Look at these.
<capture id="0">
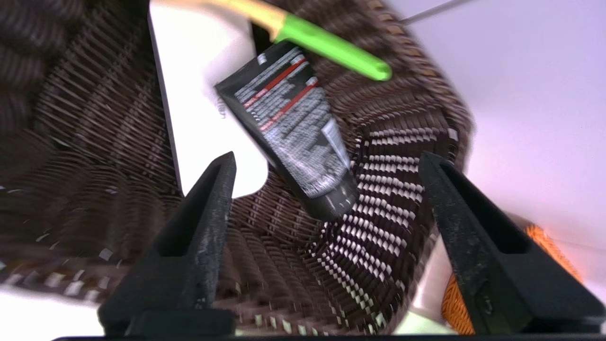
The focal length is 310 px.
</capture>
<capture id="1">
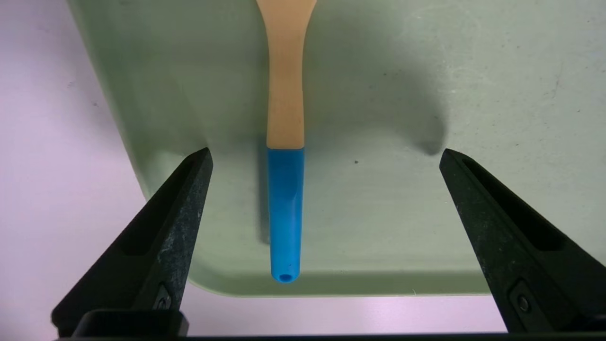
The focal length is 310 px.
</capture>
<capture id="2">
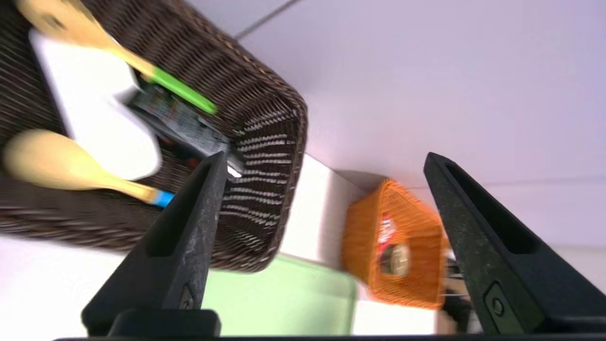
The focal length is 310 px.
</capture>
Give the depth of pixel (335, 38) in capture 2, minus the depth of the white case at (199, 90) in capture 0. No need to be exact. 0.08 metres
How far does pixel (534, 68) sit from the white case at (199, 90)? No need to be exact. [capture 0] about 0.20 metres
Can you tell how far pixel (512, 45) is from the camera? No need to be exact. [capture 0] about 0.17 metres
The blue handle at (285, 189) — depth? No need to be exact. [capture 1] about 0.12 metres
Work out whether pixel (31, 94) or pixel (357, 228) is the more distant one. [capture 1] pixel (357, 228)
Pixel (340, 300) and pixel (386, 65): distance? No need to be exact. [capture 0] about 0.17 metres
